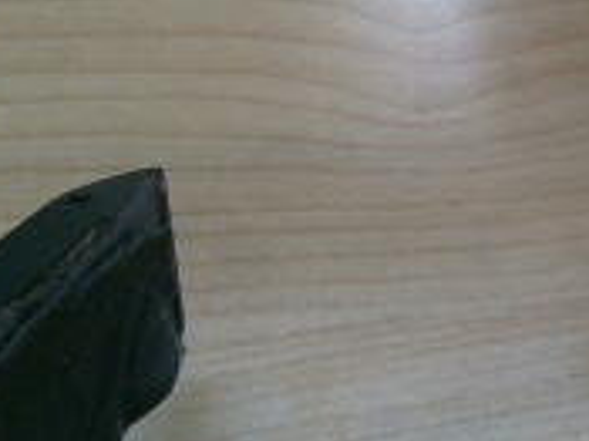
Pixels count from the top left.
Q: The surface at (58,341) or the surface at (334,334), which one's closer?
A: The surface at (58,341).
Q: distance camera the surface at (11,190)
Measure in cm. Roughly is fine. Spell it out.
A: Fourteen centimetres.
Q: Which one is more distant from the lens: the surface at (476,318) or the surface at (139,260)?
A: The surface at (476,318).
Q: Is the separation between the surface at (92,149) and the camera under 20 centimetres?
A: Yes.
Q: Report the depth value at the surface at (311,119). Measure in cm. Roughly is fine. Spell it out.
A: Fifteen centimetres.
Q: What is the direct line distance between the surface at (311,119) and the surface at (92,149)? Measure in cm. Roughly is fine. Spell it out.
A: Four centimetres.
